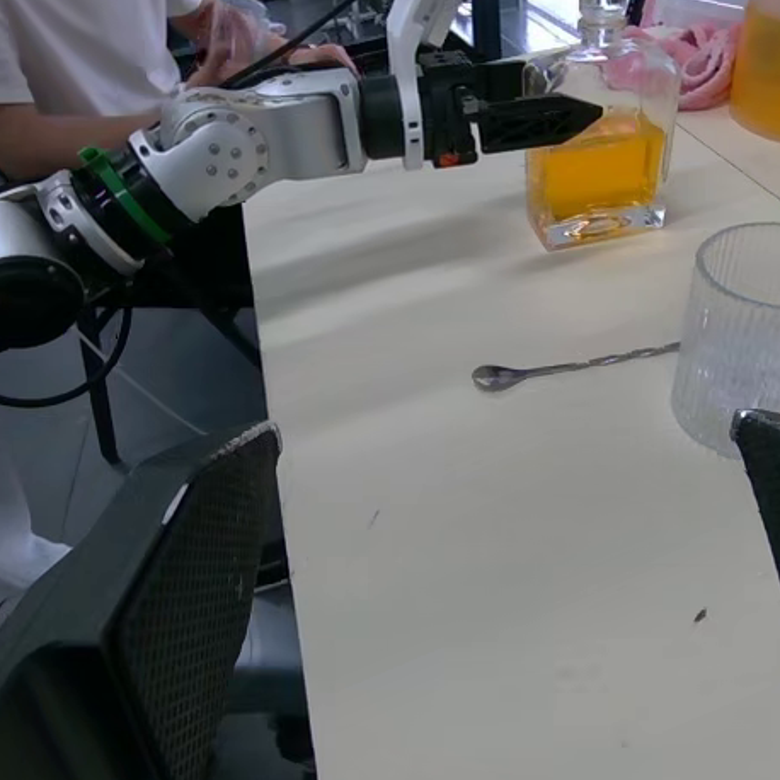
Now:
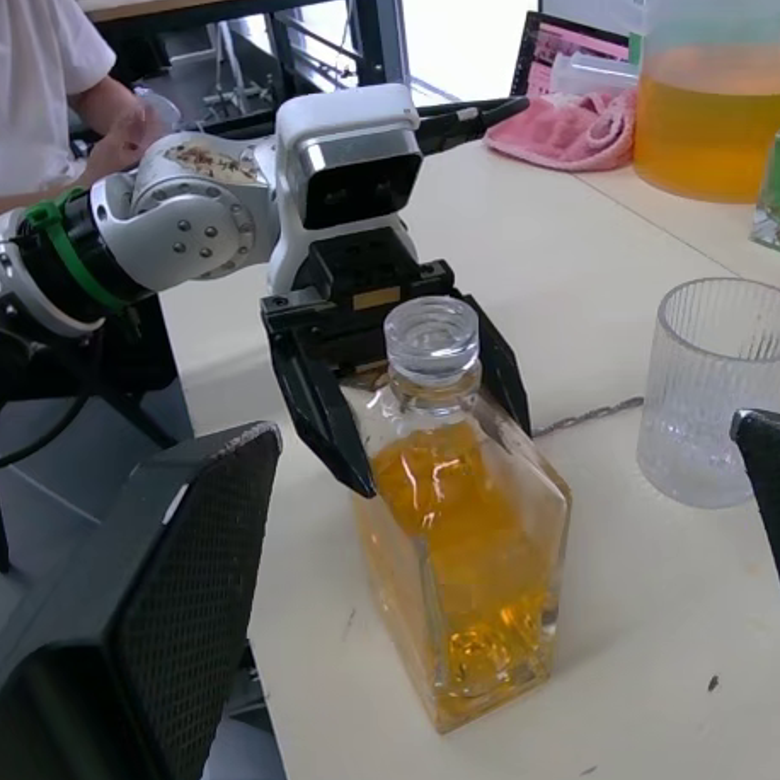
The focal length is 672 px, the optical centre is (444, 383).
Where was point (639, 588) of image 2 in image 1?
[646, 522]
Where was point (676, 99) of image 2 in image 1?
[779, 34]
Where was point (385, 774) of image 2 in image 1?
[382, 651]
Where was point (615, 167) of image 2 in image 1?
[709, 107]
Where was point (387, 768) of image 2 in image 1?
[384, 647]
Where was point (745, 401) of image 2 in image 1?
[772, 349]
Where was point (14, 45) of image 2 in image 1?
out of view
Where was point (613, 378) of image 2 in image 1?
[662, 322]
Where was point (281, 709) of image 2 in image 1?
[301, 586]
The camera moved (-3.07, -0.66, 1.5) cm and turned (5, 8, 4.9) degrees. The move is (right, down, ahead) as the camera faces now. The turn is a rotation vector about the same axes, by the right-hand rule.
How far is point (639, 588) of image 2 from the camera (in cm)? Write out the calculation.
Same point in image 1: (646, 522)
Lens distortion: small
With the camera's turn undone = (646, 522) rotated by (-5, -8, -4.9) degrees = (564, 565)
Shift in x = 564 - 639 = -75 px
Pixels from centre = 564 - 444 = 120 px
Depth = (focal length * move right - pixels from centre * move ahead) / shift = (672 * (-3.07) - 120 * 1.5) / (-75) = (-2063.04 - 180) / (-75) = -2243.04 / (-75) = 29.9 cm
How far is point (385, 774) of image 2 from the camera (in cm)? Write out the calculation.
Same point in image 1: (382, 651)
Lens distortion: small
With the camera's turn undone = (382, 651) rotated by (-5, -8, -4.9) degrees = (308, 737)
Shift in x = 308 - 385 = -77 px
Pixels from centre = 308 - 444 = -136 px
Depth = (focal length * move right - pixels from centre * move ahead) / shift = (672 * (-3.07) - (-136) * 1.5) / (-77) = (-2063.04 - (-204)) / (-77) = -1859.04 / (-77) = 24.1 cm
